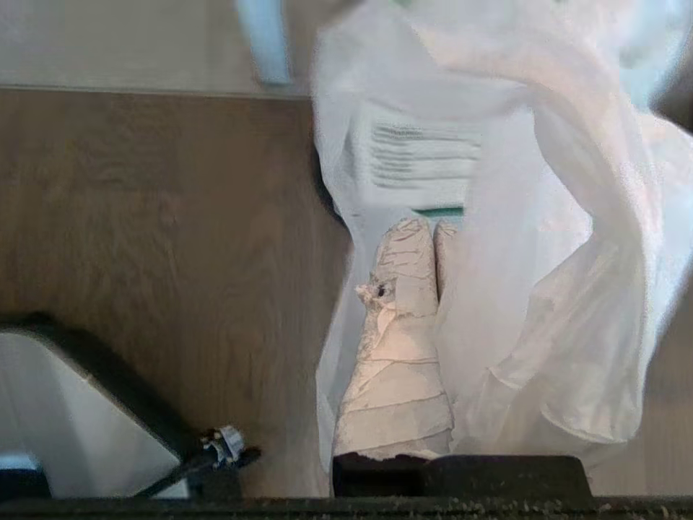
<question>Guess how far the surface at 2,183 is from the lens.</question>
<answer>63.8 cm</answer>
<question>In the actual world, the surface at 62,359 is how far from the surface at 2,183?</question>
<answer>38.2 cm</answer>
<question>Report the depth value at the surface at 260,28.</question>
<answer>53.5 cm</answer>
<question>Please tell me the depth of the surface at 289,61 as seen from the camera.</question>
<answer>67.6 cm</answer>
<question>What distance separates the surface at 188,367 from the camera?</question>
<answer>63.5 cm</answer>
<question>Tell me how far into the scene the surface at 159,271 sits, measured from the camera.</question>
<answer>64.2 cm</answer>
